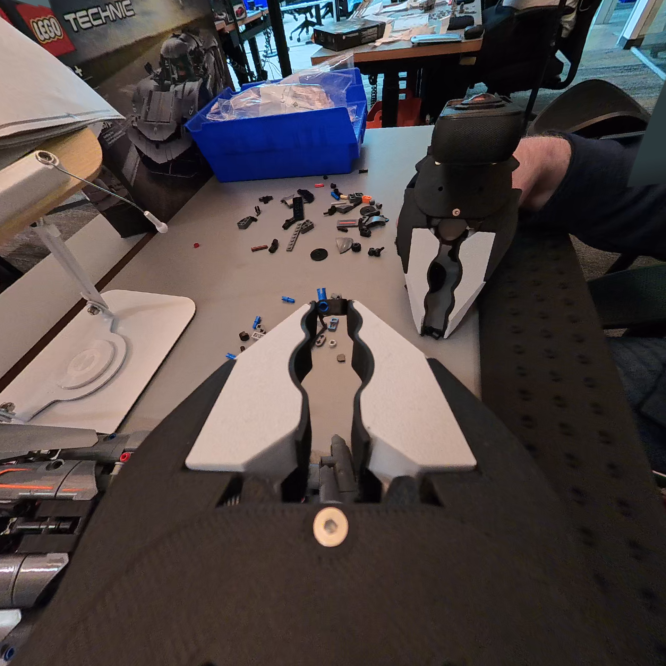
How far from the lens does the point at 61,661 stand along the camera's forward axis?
1.43 inches

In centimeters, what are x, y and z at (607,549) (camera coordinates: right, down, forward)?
(15.9, 12.5, 16.2)

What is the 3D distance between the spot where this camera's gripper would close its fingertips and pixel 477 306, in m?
0.215

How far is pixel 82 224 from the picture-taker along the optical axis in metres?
2.067

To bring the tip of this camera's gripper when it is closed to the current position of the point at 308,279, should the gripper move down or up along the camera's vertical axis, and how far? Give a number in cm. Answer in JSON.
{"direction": "up", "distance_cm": 5.4}

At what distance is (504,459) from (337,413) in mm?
195

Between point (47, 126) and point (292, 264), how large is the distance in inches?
9.72

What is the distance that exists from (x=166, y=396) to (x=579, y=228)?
476 mm

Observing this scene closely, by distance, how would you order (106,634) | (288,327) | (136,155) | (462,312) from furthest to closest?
(136,155) → (462,312) → (288,327) → (106,634)

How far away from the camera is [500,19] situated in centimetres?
130.9

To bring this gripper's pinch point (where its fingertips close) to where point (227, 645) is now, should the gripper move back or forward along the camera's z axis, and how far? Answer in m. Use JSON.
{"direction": "back", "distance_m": 0.114}

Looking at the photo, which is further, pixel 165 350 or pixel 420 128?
pixel 420 128

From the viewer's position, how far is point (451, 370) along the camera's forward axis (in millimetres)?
261

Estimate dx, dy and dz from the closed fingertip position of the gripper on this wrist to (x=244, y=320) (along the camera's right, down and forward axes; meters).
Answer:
(-0.105, 0.000, 0.180)

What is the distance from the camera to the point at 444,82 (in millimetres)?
1529

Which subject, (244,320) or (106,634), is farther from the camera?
(244,320)

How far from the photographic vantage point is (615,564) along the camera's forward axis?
0.157 meters

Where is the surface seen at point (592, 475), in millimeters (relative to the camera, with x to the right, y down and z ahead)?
(169, 93, 183)

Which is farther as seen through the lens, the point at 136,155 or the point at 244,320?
the point at 136,155

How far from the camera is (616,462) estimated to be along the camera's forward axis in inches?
7.30

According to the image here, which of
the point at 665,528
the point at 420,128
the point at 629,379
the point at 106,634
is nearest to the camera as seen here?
the point at 106,634

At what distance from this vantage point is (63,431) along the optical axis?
7.58 inches

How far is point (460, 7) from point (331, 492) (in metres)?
2.448

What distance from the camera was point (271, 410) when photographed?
76mm

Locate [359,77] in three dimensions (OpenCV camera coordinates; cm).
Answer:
(5.2, -49.7, 54.4)

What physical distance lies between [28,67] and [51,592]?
0.407m

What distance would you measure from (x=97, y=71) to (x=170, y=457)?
54.2cm
